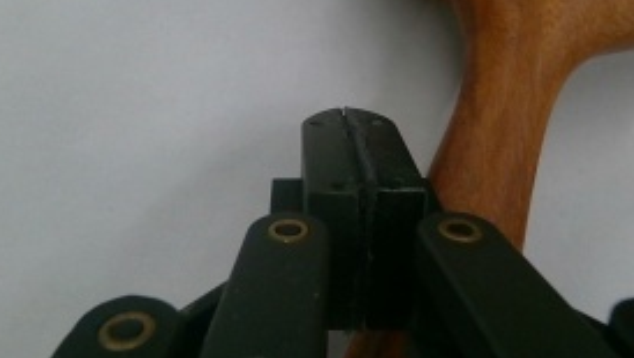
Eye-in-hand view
(1) Can you tell how far the handle seen at x=496, y=155 is from the camera? Report lengths in inches. No need to be exact.
Solution: 4 in
(2) What depth does the camera see the surface at x=262, y=169 at? Report lengths in inches. No need to be exact.
Solution: 5 in
(3) camera to the surface at x=484, y=114 distance pls
Report lengths in inches. No need to be exact.
Solution: 4 in
(4) Given 10 in, is the surface at x=625, y=209 nearer the camera than that? Return a boolean.
Solution: true
(5) How far is the handle seen at x=496, y=155 to the surface at x=366, y=209? Report lengths in inches. No need to be exact.
Solution: 1 in
